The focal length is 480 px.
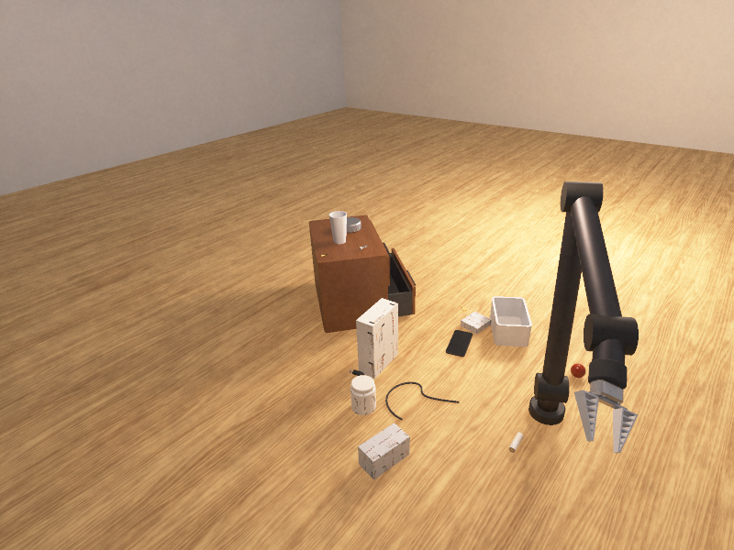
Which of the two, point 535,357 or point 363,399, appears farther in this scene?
point 535,357

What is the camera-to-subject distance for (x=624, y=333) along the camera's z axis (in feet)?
3.107

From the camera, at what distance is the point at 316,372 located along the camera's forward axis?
5.409 ft

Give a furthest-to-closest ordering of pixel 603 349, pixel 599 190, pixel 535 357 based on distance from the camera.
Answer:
1. pixel 535 357
2. pixel 599 190
3. pixel 603 349

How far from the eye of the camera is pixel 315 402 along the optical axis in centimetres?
152.4

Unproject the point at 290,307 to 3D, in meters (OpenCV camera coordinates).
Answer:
(-0.320, 0.136, 2.010)

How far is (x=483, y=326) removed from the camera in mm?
1815

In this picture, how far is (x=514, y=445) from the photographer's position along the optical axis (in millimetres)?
1331

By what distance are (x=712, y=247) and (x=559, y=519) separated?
1848 millimetres

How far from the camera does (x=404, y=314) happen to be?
1901mm

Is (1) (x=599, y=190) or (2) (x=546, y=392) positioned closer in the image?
(1) (x=599, y=190)

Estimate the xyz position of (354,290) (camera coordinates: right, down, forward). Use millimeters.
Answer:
(-46, 56, 1776)

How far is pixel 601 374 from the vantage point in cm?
91.6

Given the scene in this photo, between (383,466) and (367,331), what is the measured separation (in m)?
0.417

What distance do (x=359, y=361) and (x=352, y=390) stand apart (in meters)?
0.184

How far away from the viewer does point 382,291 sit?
1801mm

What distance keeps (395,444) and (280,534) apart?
35.7 centimetres
